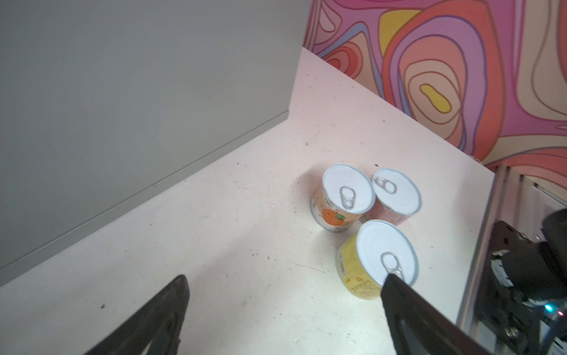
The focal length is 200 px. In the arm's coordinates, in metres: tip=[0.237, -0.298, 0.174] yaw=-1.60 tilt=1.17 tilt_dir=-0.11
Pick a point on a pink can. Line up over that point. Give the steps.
Pink can: pixel (398, 196)
Where the gripper would land: (254, 325)
Error right in the picture ≈ 0.185 m
Error up in the picture ≈ 0.136 m
Picture right, in the arm's axes = (cos(yaw), sin(yaw)) = (cos(-1.60), sin(-1.60)) = (-0.029, -1.000)
Picture up, in the arm's axes = (-sin(yaw), cos(yaw)) = (1.000, -0.029)
Move = error right × picture right + error up × picture up = 0.185 × (-0.029, -1.000) + 0.136 × (1.000, -0.029) = (0.131, -0.189) m
Target = tip + move = (0.237, -0.298) + (0.131, -0.189) = (0.368, -0.487) m
Length of the move = √(0.131² + (-0.189)²) = 0.230 m
Lined up before the move (within 0.02 m)? 0.230 ≥ 0.02, so no
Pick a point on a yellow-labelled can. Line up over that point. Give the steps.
Yellow-labelled can: pixel (376, 253)
Where the gripper would land: (254, 325)
Error right in the picture ≈ 0.129 m
Error up in the picture ≈ 0.060 m
Picture right, in the arm's axes = (cos(yaw), sin(yaw)) = (cos(-1.60), sin(-1.60)) = (-0.029, -1.000)
Picture up, in the arm's axes = (-sin(yaw), cos(yaw)) = (1.000, -0.029)
Move = error right × picture right + error up × picture up = 0.129 × (-0.029, -1.000) + 0.060 × (1.000, -0.029) = (0.056, -0.131) m
Target = tip + move = (0.237, -0.298) + (0.056, -0.131) = (0.293, -0.429) m
Length of the move = √(0.056² + (-0.131)²) = 0.142 m
Lined up before the move (within 0.02 m)? 0.142 ≥ 0.02, so no
